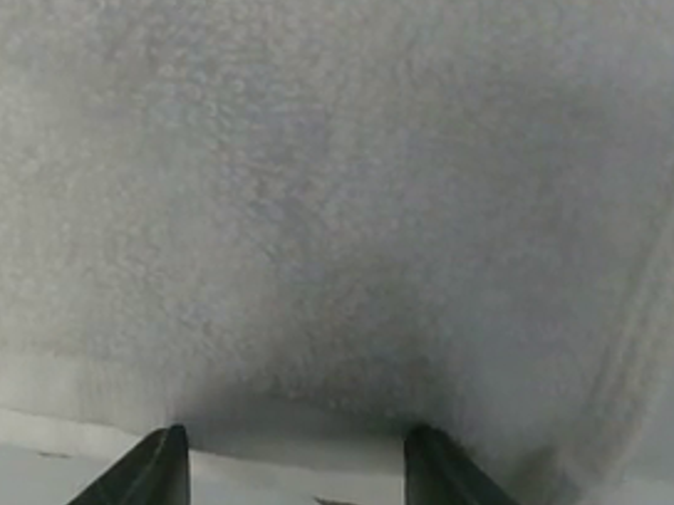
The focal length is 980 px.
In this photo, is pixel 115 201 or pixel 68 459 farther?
pixel 68 459

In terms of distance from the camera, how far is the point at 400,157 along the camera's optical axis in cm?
12.2

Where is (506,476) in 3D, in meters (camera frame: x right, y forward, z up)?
(0.026, 0.150, -0.035)

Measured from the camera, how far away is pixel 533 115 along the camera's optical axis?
0.12 meters

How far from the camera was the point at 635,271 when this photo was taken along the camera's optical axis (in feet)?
0.41

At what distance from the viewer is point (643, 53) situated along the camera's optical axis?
0.357 feet

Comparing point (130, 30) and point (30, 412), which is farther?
point (30, 412)

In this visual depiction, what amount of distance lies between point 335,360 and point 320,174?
0.03m

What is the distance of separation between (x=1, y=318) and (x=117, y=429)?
0.03 metres

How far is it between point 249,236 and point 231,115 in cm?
1.8

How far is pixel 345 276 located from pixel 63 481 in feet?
0.24

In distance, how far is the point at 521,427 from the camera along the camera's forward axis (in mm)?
143

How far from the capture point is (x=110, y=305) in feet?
0.47

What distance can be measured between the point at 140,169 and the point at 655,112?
0.210 feet

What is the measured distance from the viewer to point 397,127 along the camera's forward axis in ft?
0.39

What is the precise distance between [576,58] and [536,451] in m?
0.06

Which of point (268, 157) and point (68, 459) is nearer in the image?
point (268, 157)

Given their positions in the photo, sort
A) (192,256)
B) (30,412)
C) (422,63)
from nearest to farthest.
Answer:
(422,63) → (192,256) → (30,412)

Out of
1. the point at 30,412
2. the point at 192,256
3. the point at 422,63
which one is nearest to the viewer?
the point at 422,63

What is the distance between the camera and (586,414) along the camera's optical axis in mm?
140

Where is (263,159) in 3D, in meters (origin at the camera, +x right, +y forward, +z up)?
(-0.009, 0.125, 0.012)

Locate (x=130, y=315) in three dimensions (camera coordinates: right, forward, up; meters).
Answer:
(-0.031, 0.143, -0.009)

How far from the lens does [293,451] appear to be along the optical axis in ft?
0.50
